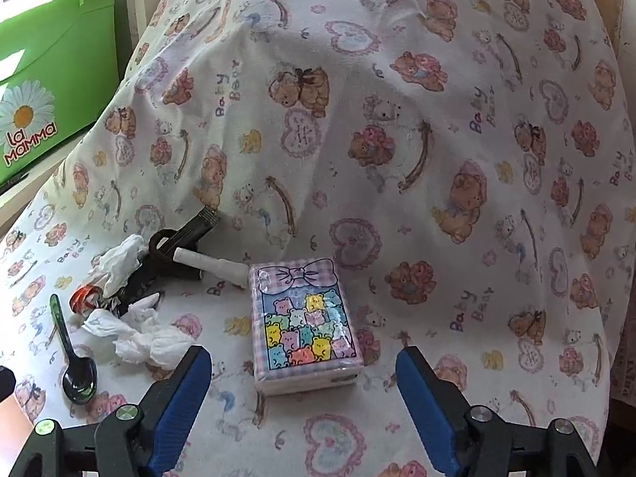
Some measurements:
Operator: in the photo, does the bear-print cloth near 369,102 have to go down or up to get to the tissue pack?
Robot: down
Operator: Does the tissue pack have a width larger than 2 centimeters? Return a boolean.
Robot: true
